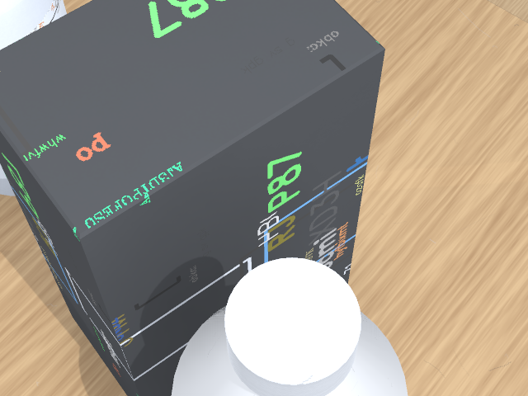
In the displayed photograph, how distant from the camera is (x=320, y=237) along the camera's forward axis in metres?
0.326

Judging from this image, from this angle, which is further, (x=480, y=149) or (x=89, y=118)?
(x=480, y=149)

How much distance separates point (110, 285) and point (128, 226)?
0.025 m

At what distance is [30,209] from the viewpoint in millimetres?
288

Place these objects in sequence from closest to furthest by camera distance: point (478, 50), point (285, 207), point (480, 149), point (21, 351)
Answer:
point (285, 207)
point (21, 351)
point (480, 149)
point (478, 50)

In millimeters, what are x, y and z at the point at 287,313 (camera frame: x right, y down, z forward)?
(5, 25, 209)

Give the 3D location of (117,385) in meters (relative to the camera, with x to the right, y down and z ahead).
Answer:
(-0.059, 0.075, 0.381)

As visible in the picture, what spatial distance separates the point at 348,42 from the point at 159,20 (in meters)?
0.052

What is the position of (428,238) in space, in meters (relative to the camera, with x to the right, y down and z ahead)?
(0.072, 0.018, 0.413)

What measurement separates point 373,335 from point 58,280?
0.468 ft

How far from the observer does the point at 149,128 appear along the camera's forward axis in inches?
9.51

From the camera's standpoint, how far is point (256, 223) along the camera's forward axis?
0.935 ft

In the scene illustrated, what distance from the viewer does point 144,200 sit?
0.233m

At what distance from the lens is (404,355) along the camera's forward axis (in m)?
0.386

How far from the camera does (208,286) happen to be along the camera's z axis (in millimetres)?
296

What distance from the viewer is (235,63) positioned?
252 millimetres

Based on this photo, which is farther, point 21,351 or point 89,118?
point 21,351

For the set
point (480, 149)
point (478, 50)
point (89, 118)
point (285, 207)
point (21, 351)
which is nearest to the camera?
point (89, 118)

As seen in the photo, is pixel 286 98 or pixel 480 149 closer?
pixel 286 98

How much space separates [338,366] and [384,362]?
0.046 metres

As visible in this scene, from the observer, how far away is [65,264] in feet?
0.958

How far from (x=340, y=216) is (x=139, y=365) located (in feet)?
0.273

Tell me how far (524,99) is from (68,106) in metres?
0.269
